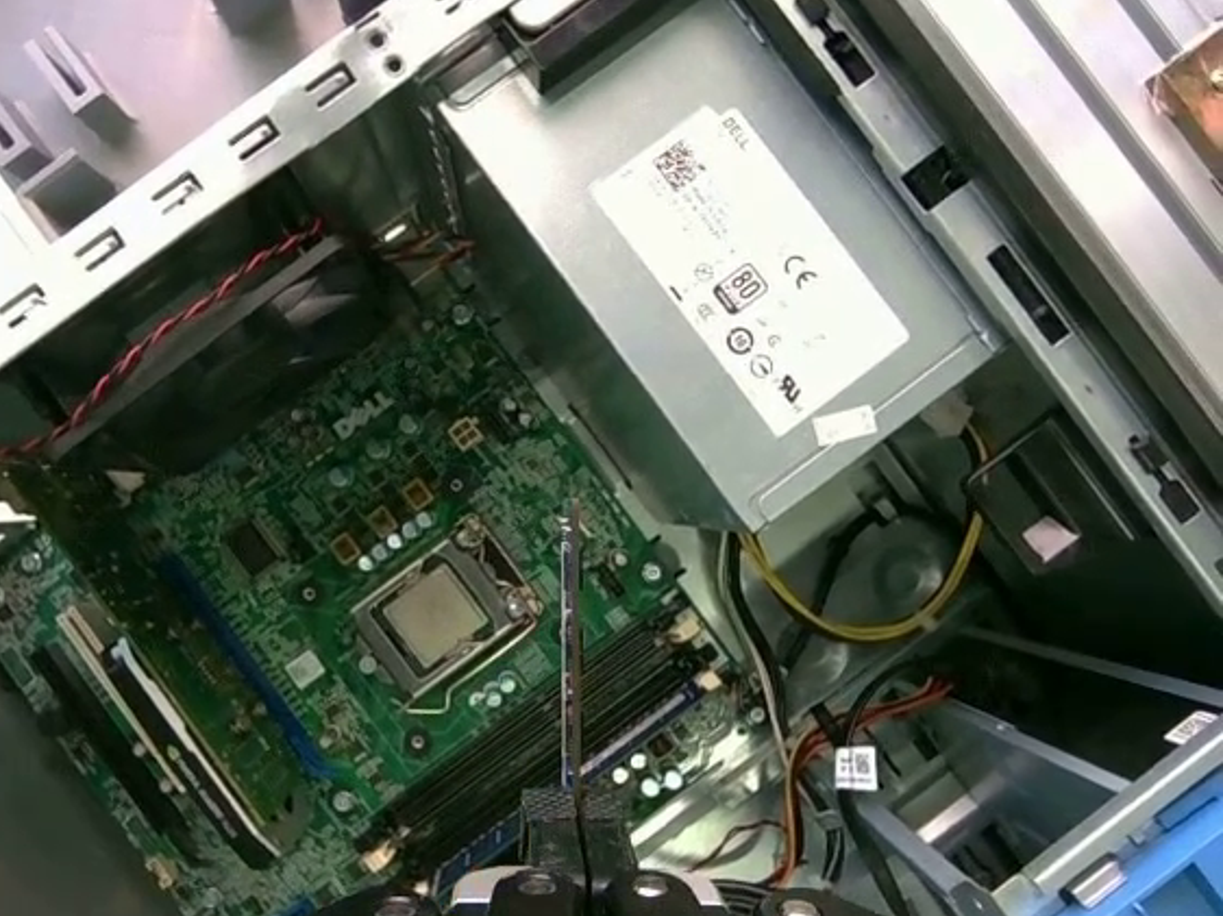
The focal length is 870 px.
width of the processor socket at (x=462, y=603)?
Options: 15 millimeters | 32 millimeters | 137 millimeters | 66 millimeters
66 millimeters
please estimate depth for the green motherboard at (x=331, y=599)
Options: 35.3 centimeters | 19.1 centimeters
35.3 centimeters
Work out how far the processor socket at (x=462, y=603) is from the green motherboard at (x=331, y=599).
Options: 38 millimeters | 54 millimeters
54 millimeters
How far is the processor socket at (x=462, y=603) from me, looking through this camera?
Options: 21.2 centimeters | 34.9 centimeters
34.9 centimeters
